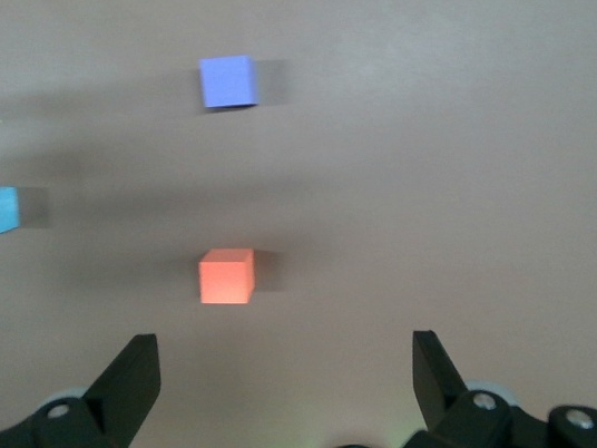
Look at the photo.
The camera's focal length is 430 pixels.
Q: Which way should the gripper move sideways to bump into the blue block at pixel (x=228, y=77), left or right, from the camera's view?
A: left
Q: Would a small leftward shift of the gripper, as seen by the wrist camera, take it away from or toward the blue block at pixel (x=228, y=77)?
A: toward
